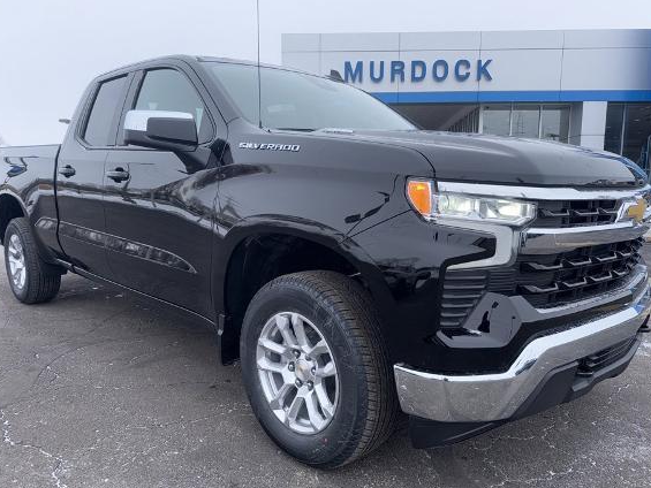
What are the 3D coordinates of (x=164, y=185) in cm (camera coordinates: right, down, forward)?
(-89, -32, 317)

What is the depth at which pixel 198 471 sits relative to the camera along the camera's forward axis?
251 centimetres

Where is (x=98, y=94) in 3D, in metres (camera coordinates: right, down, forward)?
(-1.71, -1.12, 4.36)

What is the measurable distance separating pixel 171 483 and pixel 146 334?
2.16 m

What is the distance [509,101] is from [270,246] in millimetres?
17752

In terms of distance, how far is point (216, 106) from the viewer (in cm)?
301

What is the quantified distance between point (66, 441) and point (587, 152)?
276 cm

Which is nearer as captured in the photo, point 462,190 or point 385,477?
point 462,190

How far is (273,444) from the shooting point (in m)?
2.73

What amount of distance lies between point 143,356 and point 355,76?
1643cm

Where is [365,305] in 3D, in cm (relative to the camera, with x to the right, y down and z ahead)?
(16, 25, 230)

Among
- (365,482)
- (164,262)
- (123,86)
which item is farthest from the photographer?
(123,86)

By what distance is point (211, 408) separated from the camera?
10.3 feet

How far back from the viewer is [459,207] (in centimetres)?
204

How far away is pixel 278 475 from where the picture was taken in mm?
2482

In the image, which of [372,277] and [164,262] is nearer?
[372,277]

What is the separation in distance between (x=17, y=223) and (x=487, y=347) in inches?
181

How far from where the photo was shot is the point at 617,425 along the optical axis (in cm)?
296

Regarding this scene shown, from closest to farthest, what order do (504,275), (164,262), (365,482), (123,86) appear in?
(504,275)
(365,482)
(164,262)
(123,86)

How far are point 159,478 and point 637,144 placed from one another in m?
20.5

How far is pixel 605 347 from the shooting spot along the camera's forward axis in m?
2.25

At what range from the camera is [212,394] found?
3.33 meters

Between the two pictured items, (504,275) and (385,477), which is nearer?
(504,275)
